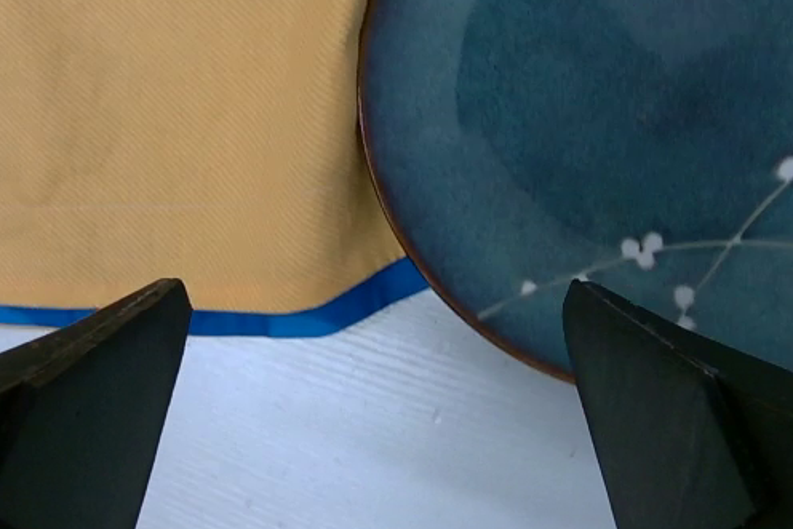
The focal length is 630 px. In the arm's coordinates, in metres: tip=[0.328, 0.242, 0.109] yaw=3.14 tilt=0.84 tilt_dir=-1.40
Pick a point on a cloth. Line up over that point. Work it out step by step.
Cloth: pixel (115, 8)
Going straight down, the gripper lands at: (416, 257)
Offset right in the image: about -0.131 m
Offset up in the image: about 0.103 m
Image right, in the arm's axes = (cos(yaw), sin(yaw)) = (cos(3.14), sin(3.14)) = (-1.000, 0.002)
Image up, in the arm's axes = (-sin(yaw), cos(yaw)) = (-0.002, -1.000)
Move = offset right * image right + offset up * image up = -0.131 * (-1.000, 0.002) + 0.103 * (-0.002, -1.000) = (0.131, -0.103) m
New position = tip + move = (0.328, 0.242) + (0.131, -0.103) = (0.459, 0.139) m
Length of the move = sqrt(0.131^2 + (-0.103)^2) = 0.167 m
Already lined up (within 0.02 m)? 0.167 >= 0.02, so no
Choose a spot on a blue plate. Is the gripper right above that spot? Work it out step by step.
Blue plate: pixel (624, 64)
Going straight down, the gripper lands at: (416, 257)
Offset right in the image: about 0.073 m
Offset up in the image: about 0.068 m
Image right, in the arm's axes = (cos(yaw), sin(yaw)) = (cos(3.14), sin(3.14)) = (-1.000, 0.002)
Image up, in the arm's axes = (-sin(yaw), cos(yaw)) = (-0.002, -1.000)
Move = offset right * image right + offset up * image up = 0.073 * (-1.000, 0.002) + 0.068 * (-0.002, -1.000) = (-0.073, -0.068) m
New position = tip + move = (0.328, 0.242) + (-0.073, -0.068) = (0.255, 0.174) m
Length of the move = sqrt((-0.073)^2 + (-0.068)^2) = 0.100 m
Lined up (within 0.02 m)? 0.100 >= 0.02, so no
